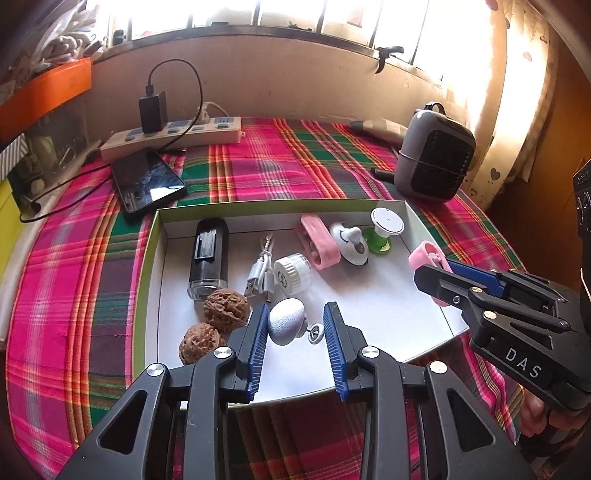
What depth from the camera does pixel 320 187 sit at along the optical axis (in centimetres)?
27.3

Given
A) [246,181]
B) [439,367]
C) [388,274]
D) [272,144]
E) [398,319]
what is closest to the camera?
[439,367]

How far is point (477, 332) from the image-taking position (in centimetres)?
7.7

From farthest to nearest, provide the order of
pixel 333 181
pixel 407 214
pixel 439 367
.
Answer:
pixel 333 181 > pixel 407 214 > pixel 439 367

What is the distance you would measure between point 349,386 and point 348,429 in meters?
0.08

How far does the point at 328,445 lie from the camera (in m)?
0.10

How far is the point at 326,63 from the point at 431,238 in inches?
18.16

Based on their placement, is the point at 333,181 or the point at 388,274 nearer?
the point at 388,274

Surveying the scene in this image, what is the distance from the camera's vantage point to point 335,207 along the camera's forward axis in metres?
0.21

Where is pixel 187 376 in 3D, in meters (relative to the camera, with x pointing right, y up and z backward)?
(-0.040, -0.046, -0.067)

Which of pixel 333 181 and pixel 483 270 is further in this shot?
pixel 333 181

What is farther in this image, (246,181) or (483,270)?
(246,181)

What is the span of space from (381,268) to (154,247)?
0.640ft

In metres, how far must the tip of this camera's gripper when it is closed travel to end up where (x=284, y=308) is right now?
0.02

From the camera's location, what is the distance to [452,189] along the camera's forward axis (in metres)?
0.28

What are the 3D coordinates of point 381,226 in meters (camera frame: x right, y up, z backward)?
(0.076, 0.022, -0.191)

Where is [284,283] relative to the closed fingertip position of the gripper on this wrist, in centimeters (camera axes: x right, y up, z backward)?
(-0.8, 1.2, -3.2)

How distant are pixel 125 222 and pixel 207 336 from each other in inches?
6.62

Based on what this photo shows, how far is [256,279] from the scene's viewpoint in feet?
0.52

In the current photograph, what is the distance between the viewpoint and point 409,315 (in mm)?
173

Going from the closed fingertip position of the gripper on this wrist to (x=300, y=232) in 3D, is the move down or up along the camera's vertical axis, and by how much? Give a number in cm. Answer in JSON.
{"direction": "up", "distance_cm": 5.2}

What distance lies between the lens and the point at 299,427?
0.360ft

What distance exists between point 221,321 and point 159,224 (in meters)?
0.10

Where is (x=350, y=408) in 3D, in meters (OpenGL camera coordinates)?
(0.036, -0.103, -0.121)

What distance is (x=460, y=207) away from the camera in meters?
0.33

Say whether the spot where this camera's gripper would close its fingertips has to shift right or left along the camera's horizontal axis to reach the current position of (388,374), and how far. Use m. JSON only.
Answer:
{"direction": "right", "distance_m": 0.032}

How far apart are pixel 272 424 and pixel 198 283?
0.338ft
